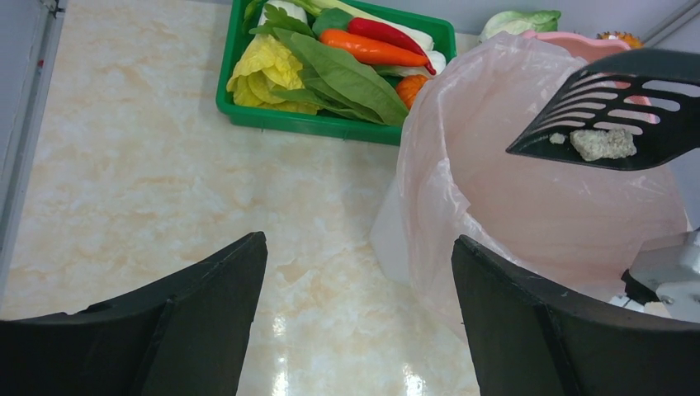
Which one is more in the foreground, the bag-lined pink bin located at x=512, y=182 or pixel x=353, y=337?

That would be the bag-lined pink bin located at x=512, y=182.

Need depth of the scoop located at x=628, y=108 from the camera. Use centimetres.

Estimated at 23.1 cm.

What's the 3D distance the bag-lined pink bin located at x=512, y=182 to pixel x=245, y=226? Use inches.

Looks like 13.3 in.

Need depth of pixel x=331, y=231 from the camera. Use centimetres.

Its depth is about 51.2 cm.

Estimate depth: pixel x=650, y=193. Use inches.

Its depth is about 11.7 in.

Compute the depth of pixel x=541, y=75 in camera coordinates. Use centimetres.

About 32.2 cm.

